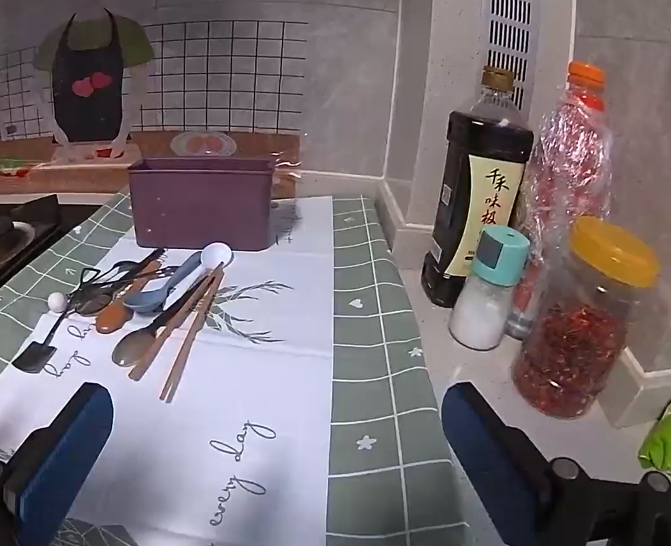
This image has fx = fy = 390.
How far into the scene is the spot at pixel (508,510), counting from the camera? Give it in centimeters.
7.1
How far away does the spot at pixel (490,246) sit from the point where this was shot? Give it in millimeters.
341
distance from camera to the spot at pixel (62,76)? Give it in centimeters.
53.2
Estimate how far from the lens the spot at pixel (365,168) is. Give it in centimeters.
66.2
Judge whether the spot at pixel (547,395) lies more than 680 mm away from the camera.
No
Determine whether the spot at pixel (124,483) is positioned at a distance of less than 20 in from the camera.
Yes
